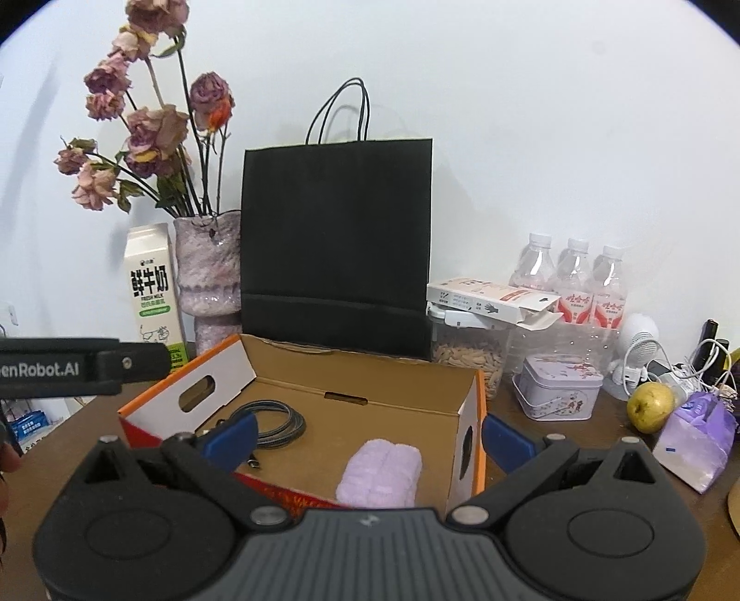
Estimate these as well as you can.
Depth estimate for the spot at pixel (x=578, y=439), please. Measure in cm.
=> Roughly 35.5 centimeters.
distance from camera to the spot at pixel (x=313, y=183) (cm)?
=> Somewhere near 38.5 centimeters.
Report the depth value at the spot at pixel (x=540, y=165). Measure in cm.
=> It's about 41.0 centimeters away.
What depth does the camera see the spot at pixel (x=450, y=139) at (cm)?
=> Estimated at 42.6 centimeters.
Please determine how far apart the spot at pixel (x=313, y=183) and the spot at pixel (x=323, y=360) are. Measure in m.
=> It comes to 0.223 meters.
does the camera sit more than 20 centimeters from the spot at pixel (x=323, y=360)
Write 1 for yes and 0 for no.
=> 1
